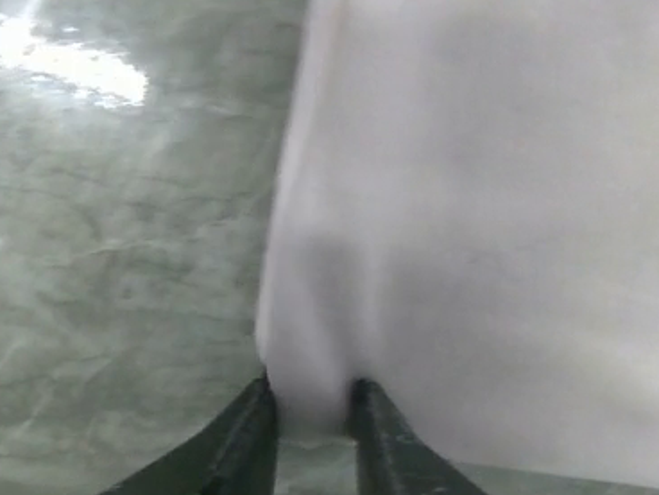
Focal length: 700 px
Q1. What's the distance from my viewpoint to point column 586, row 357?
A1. About 0.139 m.

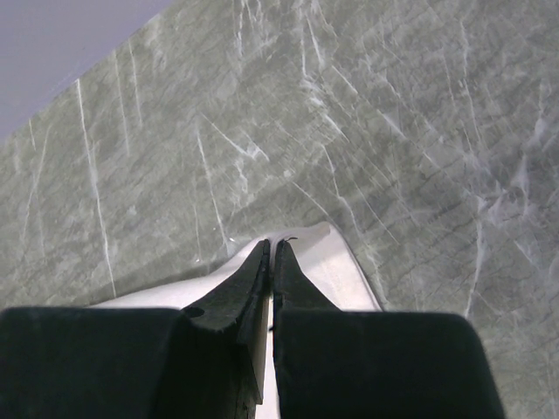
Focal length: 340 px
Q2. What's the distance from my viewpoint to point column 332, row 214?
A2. About 0.237 m.

